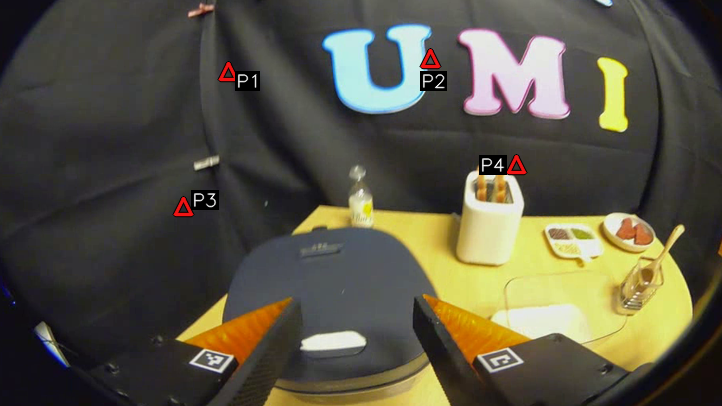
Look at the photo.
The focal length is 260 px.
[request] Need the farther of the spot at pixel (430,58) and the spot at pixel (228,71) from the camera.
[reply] The spot at pixel (228,71)
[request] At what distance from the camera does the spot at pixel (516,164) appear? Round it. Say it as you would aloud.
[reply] Twenty-six inches
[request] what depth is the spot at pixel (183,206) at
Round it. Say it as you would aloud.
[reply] Twenty-nine inches
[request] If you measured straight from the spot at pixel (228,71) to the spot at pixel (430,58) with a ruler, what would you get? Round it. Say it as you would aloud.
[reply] Twenty-eight inches
